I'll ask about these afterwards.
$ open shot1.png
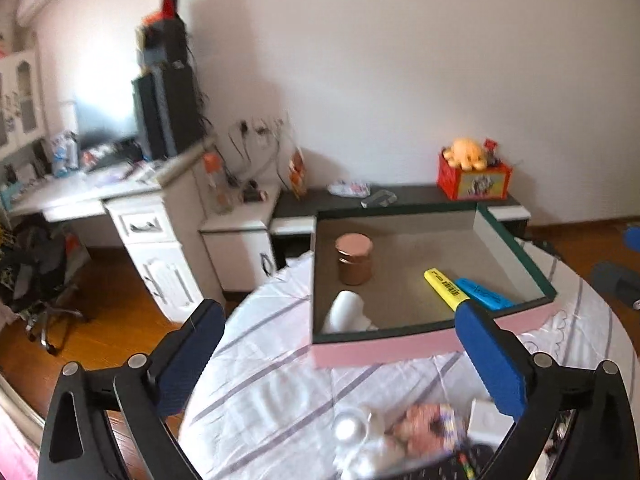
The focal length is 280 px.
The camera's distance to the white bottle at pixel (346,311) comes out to 26 centimeters.
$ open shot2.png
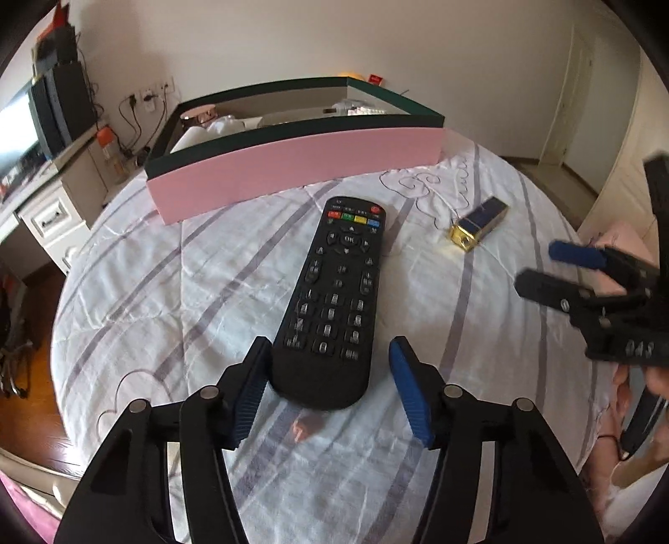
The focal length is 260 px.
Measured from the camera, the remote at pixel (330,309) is 12 centimeters away.
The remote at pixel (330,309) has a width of 4 centimeters.
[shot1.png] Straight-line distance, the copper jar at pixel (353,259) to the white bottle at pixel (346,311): 9 centimeters.
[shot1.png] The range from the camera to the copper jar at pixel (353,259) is 33 centimeters.
